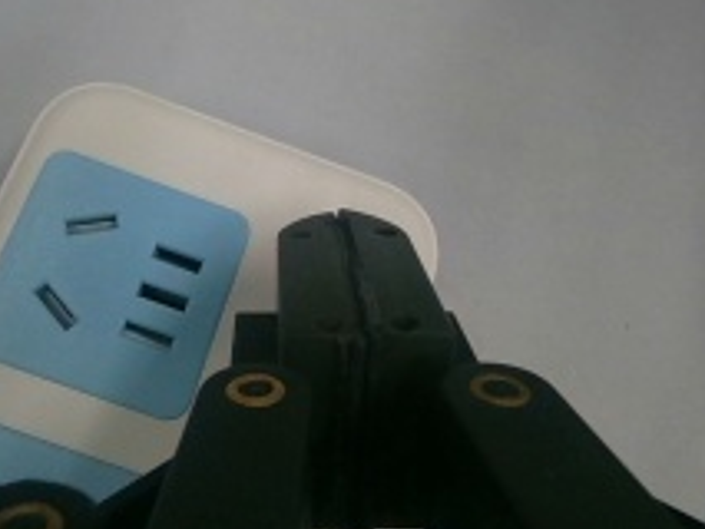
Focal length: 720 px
In terms of depth, which comes first from the camera: the point at [51, 51] or the point at [531, 418]?
Answer: point at [531, 418]
Say how far the point at [335, 312] is from the point at [322, 193]. (in millimeters) Leave out the unit.
Answer: 42
I'd like to know how much farther the point at [180, 41] is than the point at [160, 249] from where the camera is. (in millimeters) Leave out the unit.
Answer: 42
Tell me the distance from the camera to the point at [322, 193]. (in millimeters) Leave out the unit.
Answer: 120
What is the depth value of the point at [335, 312]? (in millimeters) Leave out the unit.
Answer: 81
the depth at the point at [441, 279]? (in millimeters) Leave out the unit.
Answer: 154
